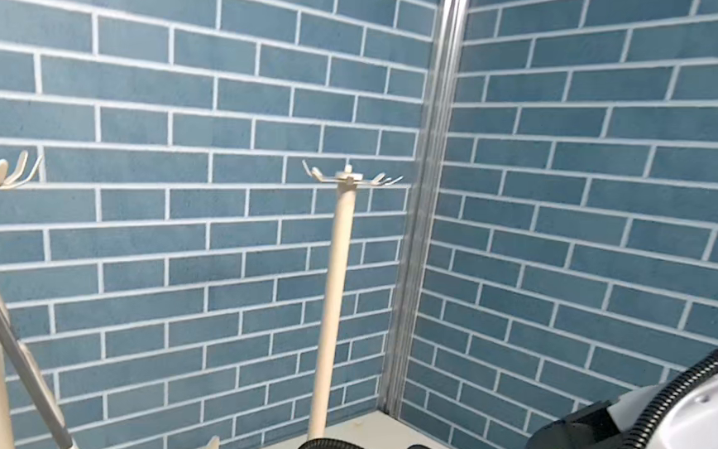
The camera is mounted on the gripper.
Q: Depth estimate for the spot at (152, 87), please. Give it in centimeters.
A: about 66.9 cm
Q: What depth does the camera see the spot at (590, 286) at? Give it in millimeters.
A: about 885 mm
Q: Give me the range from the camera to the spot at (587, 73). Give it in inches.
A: about 35.3 in
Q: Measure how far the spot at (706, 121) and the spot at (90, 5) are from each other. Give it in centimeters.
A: about 72.2 cm
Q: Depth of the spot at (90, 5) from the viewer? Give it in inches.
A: about 23.9 in
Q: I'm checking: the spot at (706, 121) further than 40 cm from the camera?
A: yes
